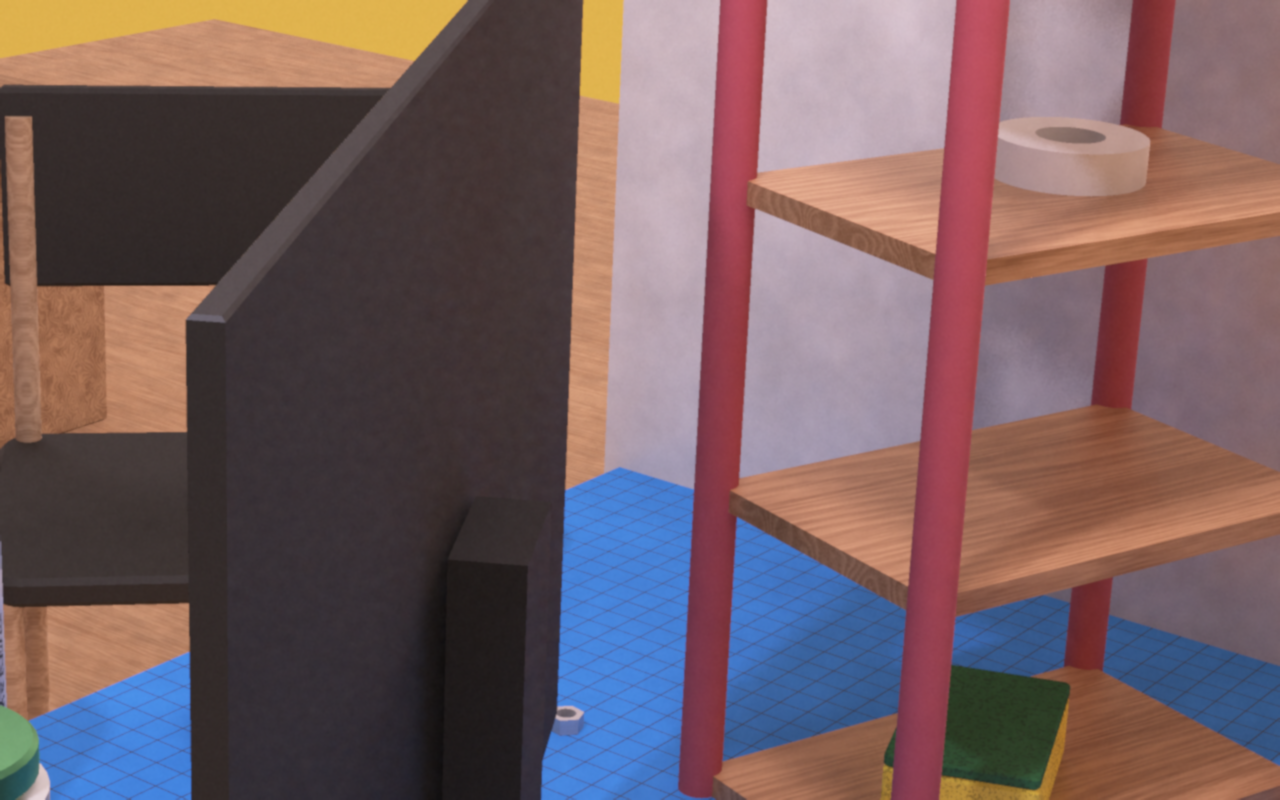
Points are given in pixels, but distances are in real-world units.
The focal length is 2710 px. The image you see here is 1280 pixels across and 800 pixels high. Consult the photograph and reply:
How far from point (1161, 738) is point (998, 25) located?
455 millimetres

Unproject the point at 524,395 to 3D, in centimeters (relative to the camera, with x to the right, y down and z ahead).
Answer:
(-4.3, -0.2, 100.5)

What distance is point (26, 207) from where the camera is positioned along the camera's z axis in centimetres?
286.8

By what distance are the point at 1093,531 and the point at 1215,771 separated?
0.18 m

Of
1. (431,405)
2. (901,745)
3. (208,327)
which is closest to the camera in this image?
(208,327)

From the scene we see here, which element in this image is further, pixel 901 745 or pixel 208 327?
pixel 901 745

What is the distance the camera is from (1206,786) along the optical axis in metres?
1.30

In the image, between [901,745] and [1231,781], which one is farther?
[1231,781]

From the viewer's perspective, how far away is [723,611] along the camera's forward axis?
126.5 cm

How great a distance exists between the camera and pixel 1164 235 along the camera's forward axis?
1.15 m

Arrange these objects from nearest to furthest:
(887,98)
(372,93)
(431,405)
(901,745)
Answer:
(431,405), (901,745), (887,98), (372,93)

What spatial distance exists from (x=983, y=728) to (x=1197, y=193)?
0.879 feet

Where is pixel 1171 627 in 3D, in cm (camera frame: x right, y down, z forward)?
(29.5, 12.6, 150.4)

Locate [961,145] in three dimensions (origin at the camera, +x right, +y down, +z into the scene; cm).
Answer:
(12.6, -10.0, 106.1)

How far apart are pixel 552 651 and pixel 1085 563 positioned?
0.772ft

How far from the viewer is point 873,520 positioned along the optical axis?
1.22m

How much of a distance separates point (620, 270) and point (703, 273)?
6.3 cm

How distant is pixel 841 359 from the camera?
1594mm

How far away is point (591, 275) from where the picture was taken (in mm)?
5268

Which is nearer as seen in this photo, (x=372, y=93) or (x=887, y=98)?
(x=887, y=98)

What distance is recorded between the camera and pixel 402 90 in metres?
0.72

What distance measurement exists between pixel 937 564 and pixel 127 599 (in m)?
1.63

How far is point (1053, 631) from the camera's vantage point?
1500 mm
